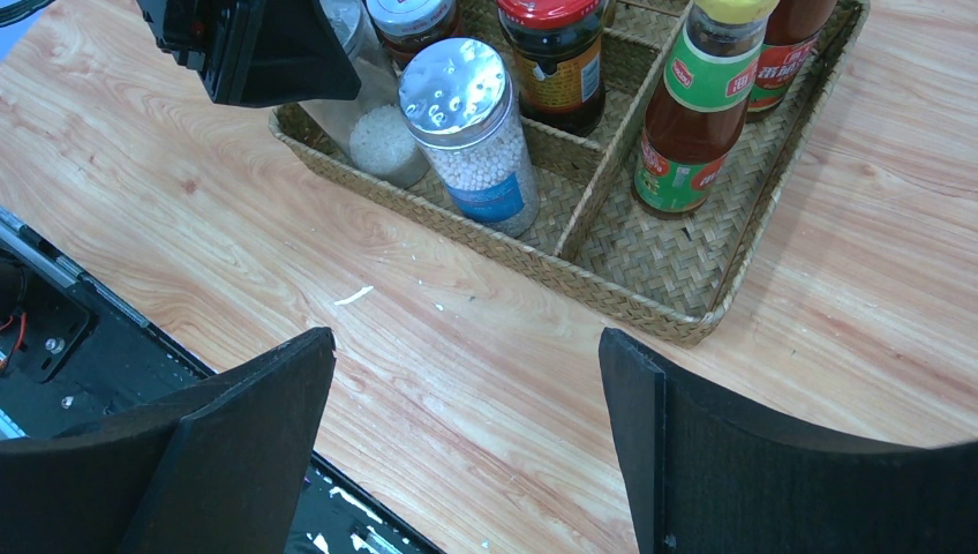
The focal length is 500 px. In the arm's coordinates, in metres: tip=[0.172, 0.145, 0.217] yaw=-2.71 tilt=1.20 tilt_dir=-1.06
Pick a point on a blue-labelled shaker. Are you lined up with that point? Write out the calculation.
Blue-labelled shaker: pixel (473, 132)
Where the gripper would land if lowered straight down: (533, 398)
Gap right in the picture ≈ -0.011 m
Gap up in the picture ≈ 0.114 m
Picture right, in the arm's axes = (cos(yaw), sin(yaw)) = (cos(-2.71), sin(-2.71)) = (-0.908, -0.418)
Picture up, in the arm's axes = (-sin(yaw), cos(yaw)) = (0.418, -0.908)
Move = gap right * picture right + gap up * picture up = -0.011 * (-0.908, -0.418) + 0.114 * (0.418, -0.908) = (0.058, -0.099) m
New position = tip + move = (0.172, 0.145) + (0.058, -0.099) = (0.230, 0.046) m
Distance to move = sqrt(0.058^2 + (-0.099)^2) = 0.115 m
Lined up (within 0.02 m)? 0.115 >= 0.02, so no
